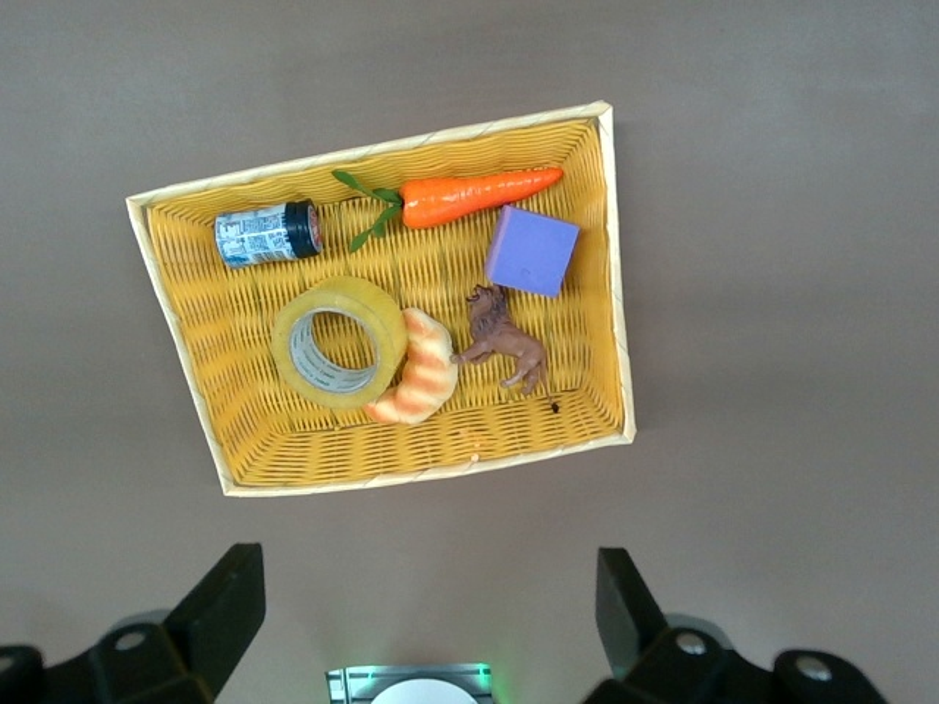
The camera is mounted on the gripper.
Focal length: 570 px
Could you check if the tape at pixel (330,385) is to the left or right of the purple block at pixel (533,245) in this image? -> left
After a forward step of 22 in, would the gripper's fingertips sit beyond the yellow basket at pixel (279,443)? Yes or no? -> Yes
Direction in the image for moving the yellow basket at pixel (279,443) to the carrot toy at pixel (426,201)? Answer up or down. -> up
